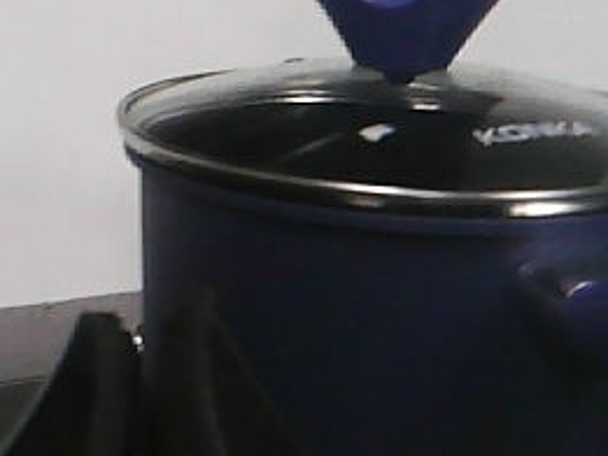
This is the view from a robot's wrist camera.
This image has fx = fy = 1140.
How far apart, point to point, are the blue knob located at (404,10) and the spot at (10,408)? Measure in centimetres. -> 25.8 centimetres
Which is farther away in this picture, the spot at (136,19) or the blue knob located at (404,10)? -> The spot at (136,19)
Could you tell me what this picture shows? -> It's a close-up of a dark blue pot with a lid on it against a pale wall, with dark gripper fingers at the lower left.
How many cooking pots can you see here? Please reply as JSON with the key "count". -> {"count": 1}
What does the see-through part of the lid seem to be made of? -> It seems to be made of glass.
